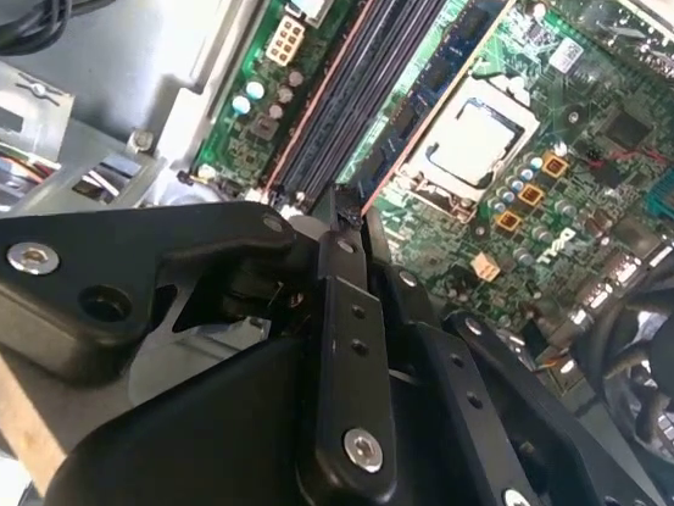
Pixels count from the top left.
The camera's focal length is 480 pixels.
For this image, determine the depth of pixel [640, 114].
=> ~24.6 centimeters
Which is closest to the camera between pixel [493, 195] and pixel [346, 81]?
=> pixel [346, 81]
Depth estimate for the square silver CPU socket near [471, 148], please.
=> ~24.7 centimeters
